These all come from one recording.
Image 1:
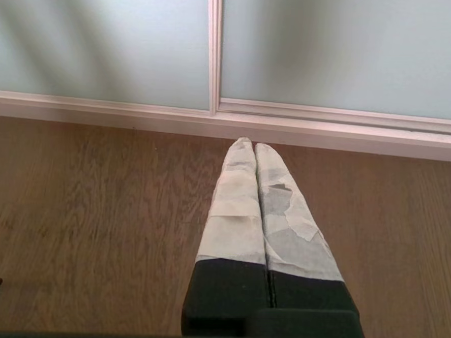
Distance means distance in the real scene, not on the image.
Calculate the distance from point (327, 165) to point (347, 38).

339 millimetres.

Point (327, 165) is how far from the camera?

806 millimetres.

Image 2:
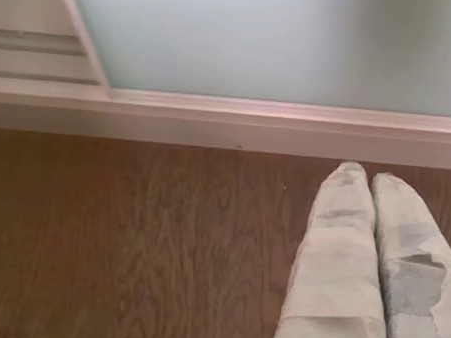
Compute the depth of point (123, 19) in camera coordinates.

675 millimetres.

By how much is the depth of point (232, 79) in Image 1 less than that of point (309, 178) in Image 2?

154 millimetres.

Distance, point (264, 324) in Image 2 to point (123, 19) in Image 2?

352 millimetres.

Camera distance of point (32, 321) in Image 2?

739 millimetres.

